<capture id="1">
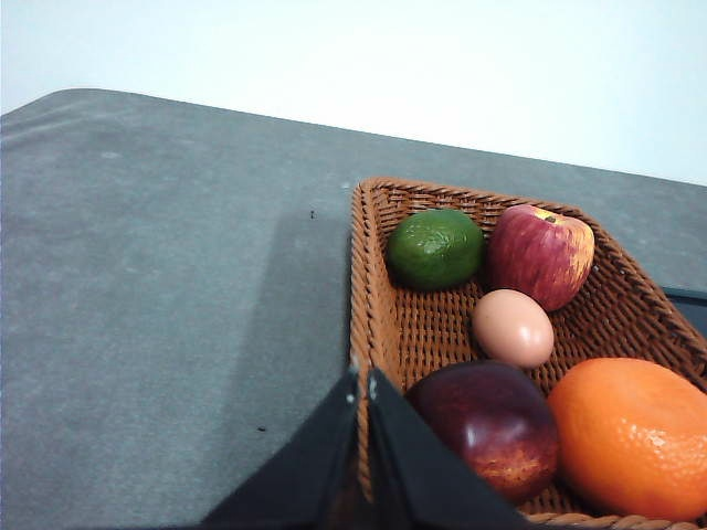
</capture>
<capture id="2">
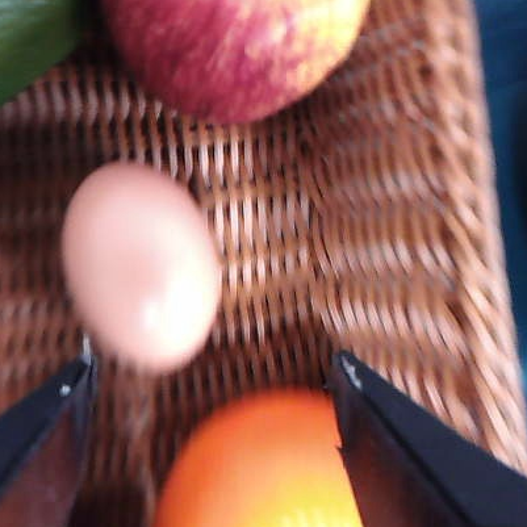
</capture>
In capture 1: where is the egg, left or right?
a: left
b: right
b
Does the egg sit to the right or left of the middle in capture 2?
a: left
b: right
a
